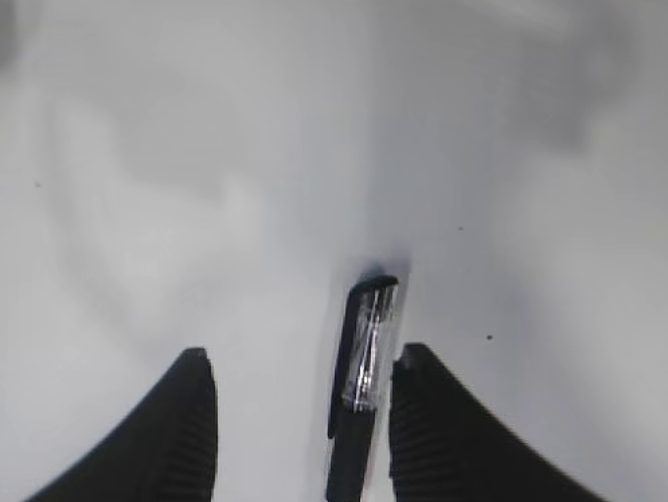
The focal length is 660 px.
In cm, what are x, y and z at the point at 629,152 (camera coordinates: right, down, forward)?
(7.0, -2.3, 16.0)

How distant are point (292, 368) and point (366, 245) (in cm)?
4.3

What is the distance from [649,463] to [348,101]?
122 mm

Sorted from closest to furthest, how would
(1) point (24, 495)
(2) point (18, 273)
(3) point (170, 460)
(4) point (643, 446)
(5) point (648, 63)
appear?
1. (3) point (170, 460)
2. (5) point (648, 63)
3. (4) point (643, 446)
4. (2) point (18, 273)
5. (1) point (24, 495)

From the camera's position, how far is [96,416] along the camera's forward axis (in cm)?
21.0

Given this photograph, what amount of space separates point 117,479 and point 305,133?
11.6cm

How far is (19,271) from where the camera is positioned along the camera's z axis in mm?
204

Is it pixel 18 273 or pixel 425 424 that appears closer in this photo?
pixel 425 424

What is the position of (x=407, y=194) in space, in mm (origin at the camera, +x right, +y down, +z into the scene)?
(19, -15, 173)

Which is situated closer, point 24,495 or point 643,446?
point 643,446

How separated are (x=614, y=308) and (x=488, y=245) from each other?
0.034m

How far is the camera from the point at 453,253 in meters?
0.174

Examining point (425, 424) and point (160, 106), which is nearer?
point (425, 424)

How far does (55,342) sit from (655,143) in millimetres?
179

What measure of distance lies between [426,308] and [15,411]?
14.0 centimetres

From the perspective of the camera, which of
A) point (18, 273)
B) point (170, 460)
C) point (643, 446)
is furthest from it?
point (18, 273)

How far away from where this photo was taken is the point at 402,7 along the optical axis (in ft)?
0.535

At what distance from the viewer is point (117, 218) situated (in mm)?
192

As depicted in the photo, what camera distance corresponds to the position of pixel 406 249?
6.95 inches

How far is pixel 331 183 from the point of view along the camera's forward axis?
177mm

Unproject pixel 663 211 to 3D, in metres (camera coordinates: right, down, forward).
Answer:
(0.078, -0.009, 0.162)

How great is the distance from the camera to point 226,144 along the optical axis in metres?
0.180

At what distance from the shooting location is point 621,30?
0.155m
